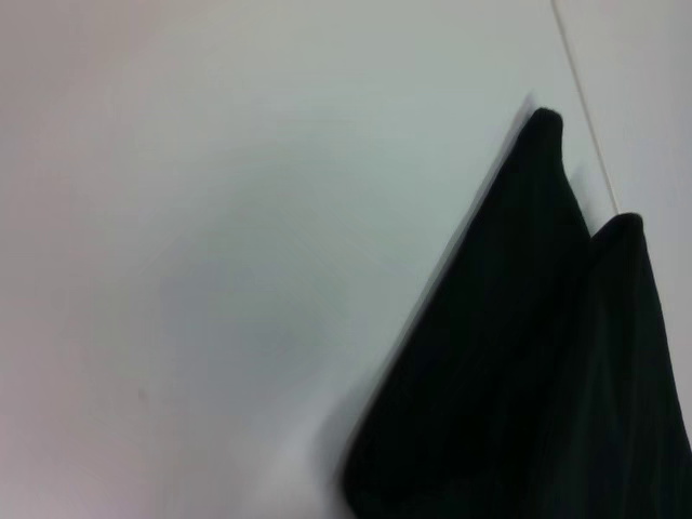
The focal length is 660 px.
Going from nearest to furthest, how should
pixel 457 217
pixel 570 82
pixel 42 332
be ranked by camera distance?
1. pixel 42 332
2. pixel 457 217
3. pixel 570 82

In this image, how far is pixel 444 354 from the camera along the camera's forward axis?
21.6cm

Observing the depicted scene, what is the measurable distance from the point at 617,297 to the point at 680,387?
198 mm

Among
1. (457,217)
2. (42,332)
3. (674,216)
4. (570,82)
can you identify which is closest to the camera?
(42,332)

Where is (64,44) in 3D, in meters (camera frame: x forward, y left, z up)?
(0.123, 0.051, 0.040)

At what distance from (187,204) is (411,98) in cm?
9.6

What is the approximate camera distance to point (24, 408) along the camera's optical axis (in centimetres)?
11.6

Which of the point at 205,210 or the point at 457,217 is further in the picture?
the point at 457,217

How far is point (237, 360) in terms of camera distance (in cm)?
15.3

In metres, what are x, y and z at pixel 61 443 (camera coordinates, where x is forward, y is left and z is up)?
(0.121, 0.051, -0.033)

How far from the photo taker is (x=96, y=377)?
0.126m

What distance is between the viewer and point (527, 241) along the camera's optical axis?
0.858ft

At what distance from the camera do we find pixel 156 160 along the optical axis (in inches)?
5.41

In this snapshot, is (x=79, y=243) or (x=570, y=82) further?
(x=570, y=82)

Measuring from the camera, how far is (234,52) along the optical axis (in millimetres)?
155

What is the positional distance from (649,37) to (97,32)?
380 mm

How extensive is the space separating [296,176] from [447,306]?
0.253 ft

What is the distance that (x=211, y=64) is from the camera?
0.149m

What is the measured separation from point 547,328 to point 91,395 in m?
0.185

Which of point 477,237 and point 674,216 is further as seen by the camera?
point 674,216

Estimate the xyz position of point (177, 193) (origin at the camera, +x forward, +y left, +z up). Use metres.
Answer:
(0.141, 0.034, 0.015)

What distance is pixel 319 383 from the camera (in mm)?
174

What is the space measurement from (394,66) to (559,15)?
0.453 feet
